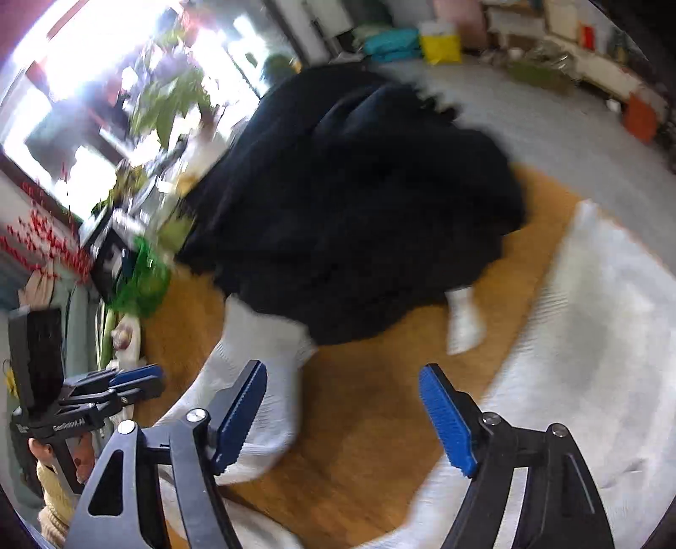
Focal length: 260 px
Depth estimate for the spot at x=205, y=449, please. ~0.063 m
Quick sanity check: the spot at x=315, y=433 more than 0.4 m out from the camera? no
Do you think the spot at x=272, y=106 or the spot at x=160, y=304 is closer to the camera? the spot at x=272, y=106
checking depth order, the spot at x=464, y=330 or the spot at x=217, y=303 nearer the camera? the spot at x=464, y=330
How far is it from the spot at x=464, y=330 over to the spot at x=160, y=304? ~0.414 m
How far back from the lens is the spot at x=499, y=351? ~0.157 m
